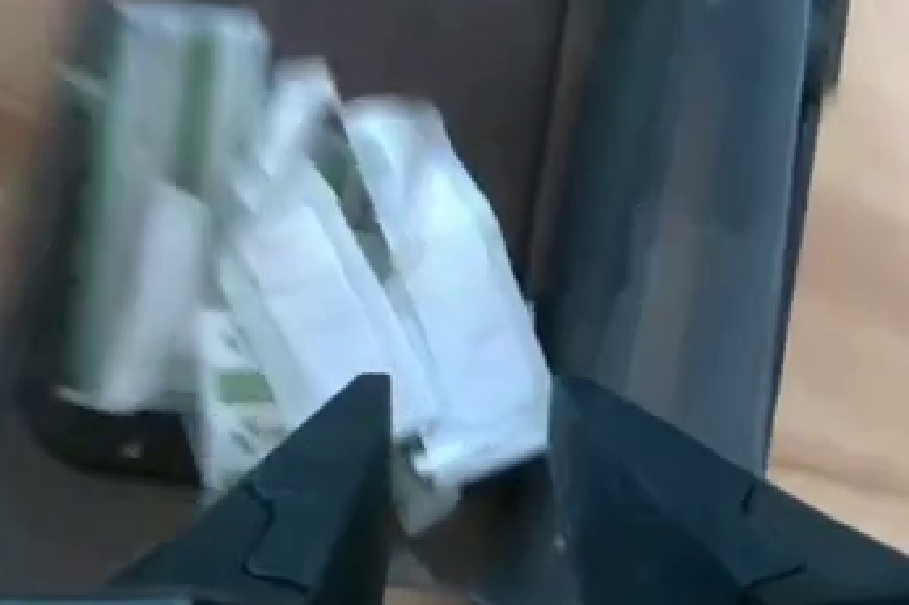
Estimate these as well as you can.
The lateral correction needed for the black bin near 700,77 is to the right.
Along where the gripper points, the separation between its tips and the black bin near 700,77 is 12.8 cm.
